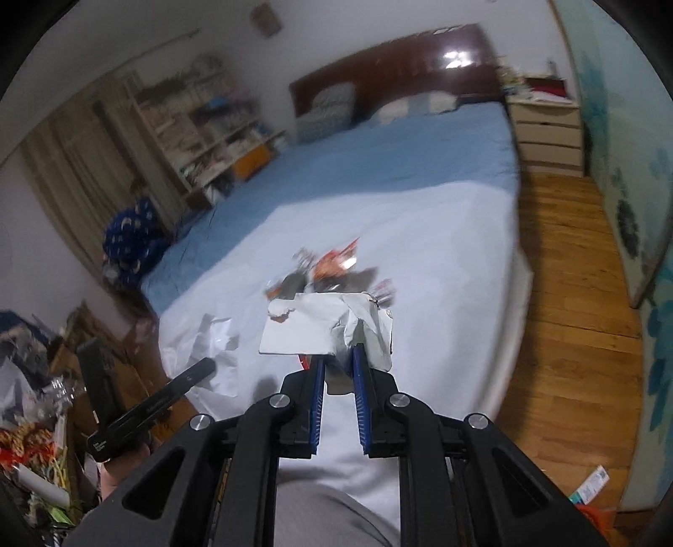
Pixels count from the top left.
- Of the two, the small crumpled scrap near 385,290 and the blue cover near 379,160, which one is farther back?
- the blue cover
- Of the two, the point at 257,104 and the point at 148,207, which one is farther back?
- the point at 257,104
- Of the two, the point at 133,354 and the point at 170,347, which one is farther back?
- the point at 133,354
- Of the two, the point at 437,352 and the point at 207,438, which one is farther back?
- the point at 437,352
